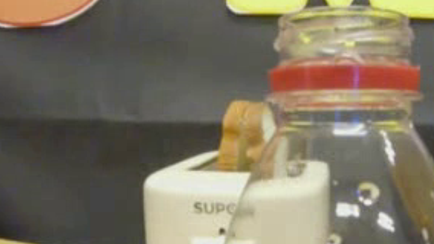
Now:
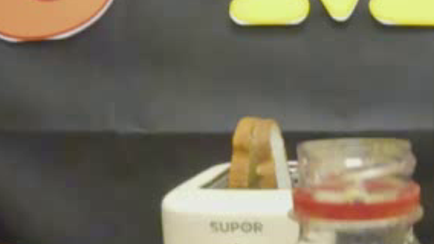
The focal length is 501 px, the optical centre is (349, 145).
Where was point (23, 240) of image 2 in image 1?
[8, 229]
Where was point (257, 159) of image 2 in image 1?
[248, 142]
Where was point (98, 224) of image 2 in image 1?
[84, 215]
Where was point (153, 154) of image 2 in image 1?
[142, 143]
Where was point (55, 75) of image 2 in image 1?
[47, 62]
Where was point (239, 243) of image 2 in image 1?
[224, 226]
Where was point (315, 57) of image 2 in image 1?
hidden
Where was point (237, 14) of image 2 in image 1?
[234, 3]
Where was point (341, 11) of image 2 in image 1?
[340, 2]
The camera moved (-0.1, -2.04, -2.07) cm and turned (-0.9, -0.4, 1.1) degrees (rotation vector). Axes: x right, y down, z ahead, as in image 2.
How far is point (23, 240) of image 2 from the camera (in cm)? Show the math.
Same point in image 1: (8, 229)
Lens distortion: too large to triangulate
Depth ≈ 66.2 cm
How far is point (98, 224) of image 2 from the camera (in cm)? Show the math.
Same point in image 1: (84, 215)
Lens distortion: too large to triangulate
Depth ≈ 66.3 cm
